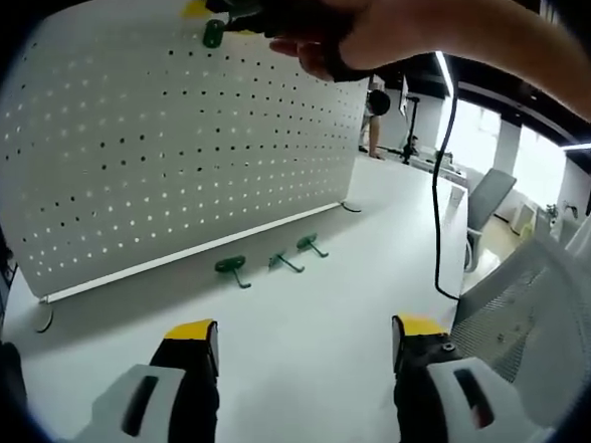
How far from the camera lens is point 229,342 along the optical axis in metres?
0.184

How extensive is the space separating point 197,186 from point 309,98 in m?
0.242

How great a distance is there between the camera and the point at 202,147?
24.8 centimetres

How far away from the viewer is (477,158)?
138.39 inches

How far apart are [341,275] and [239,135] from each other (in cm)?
25.2

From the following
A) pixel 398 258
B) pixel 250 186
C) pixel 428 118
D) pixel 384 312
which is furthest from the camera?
pixel 428 118

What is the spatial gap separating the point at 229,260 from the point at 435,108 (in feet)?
19.257

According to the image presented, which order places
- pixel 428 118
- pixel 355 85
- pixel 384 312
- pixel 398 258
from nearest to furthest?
1. pixel 384 312
2. pixel 398 258
3. pixel 355 85
4. pixel 428 118

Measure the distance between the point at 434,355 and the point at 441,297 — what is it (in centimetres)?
27.8

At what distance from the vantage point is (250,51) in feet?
0.729

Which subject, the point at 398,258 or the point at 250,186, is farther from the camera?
the point at 398,258

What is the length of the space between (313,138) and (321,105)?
0.219 feet

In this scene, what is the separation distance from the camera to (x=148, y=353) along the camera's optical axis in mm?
145

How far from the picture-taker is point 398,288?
28.3 cm

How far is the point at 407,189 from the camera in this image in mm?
860

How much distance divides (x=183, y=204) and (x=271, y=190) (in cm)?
15.9

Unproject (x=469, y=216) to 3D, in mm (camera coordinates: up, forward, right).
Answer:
(29, 878, 954)

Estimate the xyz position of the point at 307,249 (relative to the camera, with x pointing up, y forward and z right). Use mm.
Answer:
(-47, 356, 19)

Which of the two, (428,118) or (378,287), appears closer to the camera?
(378,287)

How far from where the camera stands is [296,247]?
1.169 ft

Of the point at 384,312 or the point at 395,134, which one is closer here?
the point at 384,312

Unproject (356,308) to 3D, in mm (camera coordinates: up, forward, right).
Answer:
(-111, 245, 76)

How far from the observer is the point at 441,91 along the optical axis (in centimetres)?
363.7
